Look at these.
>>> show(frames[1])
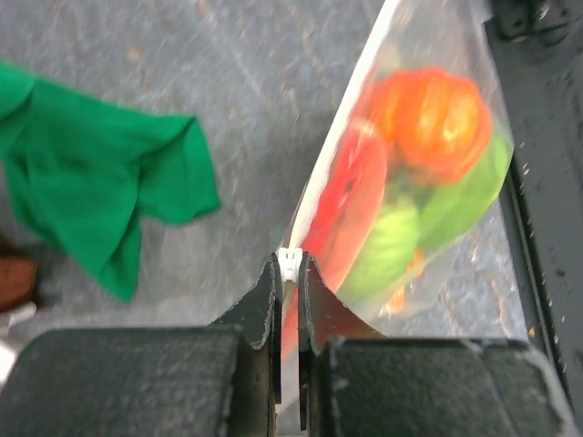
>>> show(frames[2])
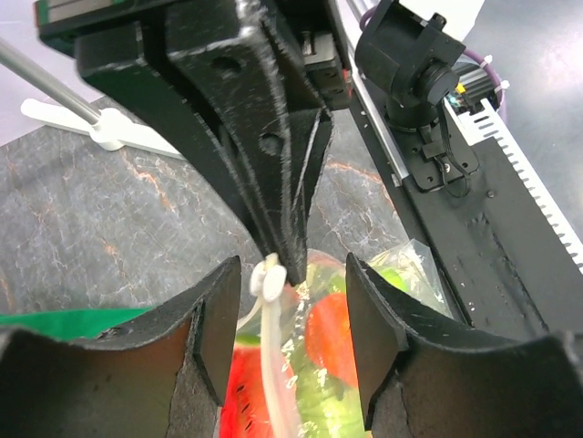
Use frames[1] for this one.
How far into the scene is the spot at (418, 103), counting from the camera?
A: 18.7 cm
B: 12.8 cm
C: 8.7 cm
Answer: A
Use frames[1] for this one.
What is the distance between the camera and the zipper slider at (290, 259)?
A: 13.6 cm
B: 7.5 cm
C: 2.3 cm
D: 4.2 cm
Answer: A
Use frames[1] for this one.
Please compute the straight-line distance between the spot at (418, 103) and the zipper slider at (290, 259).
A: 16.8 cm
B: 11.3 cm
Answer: B
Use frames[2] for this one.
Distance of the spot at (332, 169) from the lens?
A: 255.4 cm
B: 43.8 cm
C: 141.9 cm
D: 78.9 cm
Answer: B
